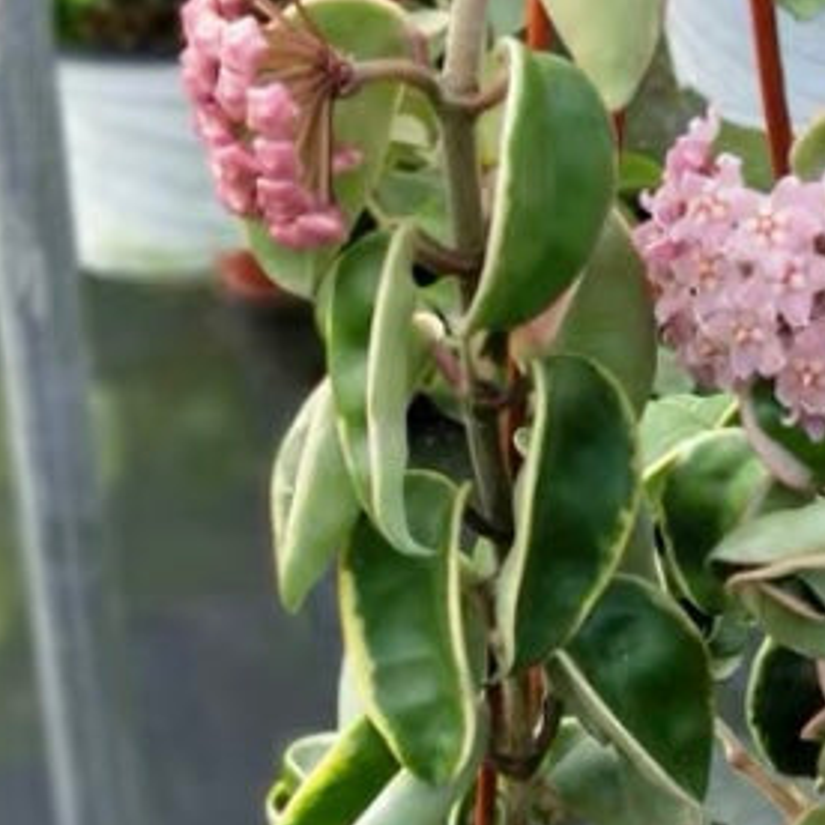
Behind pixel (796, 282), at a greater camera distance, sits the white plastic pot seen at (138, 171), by 56.2cm.
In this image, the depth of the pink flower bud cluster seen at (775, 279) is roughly 73.1cm.
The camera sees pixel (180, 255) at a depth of 130.3cm.
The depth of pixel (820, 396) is 74.5cm.
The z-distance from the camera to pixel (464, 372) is 76.8cm.
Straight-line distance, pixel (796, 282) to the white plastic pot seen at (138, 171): 61.7cm.
